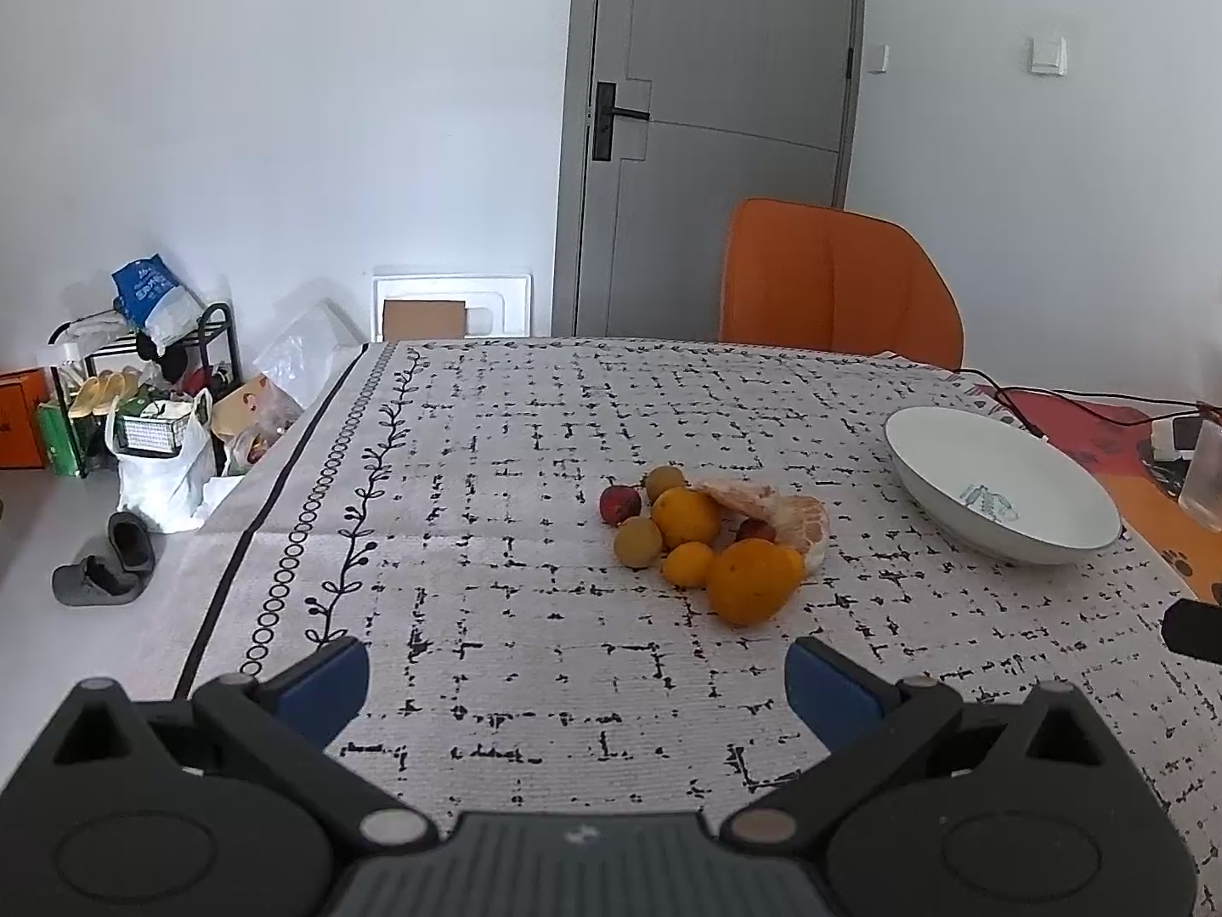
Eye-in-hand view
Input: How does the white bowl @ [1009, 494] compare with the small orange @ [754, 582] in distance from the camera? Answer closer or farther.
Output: farther
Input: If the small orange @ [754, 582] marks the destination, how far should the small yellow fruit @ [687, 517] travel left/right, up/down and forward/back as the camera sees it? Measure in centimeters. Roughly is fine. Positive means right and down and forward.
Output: (2, 3, -5)
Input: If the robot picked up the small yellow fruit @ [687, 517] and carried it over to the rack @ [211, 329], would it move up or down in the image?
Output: up
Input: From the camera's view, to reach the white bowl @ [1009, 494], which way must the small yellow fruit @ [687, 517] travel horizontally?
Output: right
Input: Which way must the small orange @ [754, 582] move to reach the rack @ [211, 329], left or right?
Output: left
